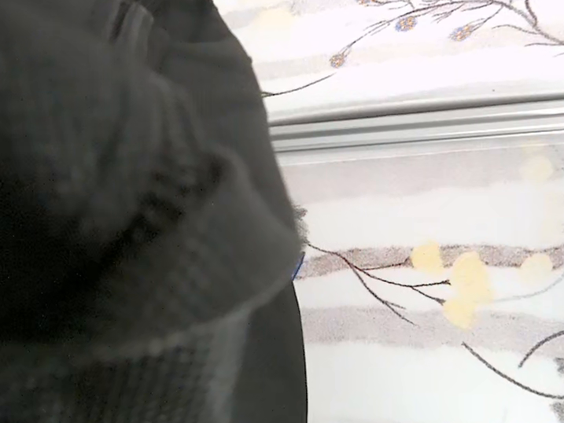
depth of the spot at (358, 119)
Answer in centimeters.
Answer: Around 74.3 cm.
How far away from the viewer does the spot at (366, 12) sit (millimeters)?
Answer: Around 572 mm.
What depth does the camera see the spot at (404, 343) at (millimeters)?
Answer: Around 690 mm.
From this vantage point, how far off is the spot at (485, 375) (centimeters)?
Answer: Around 66.9 cm.
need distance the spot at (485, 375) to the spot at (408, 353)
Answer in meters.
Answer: Around 0.085 m.
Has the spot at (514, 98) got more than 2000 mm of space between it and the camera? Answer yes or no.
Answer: No.
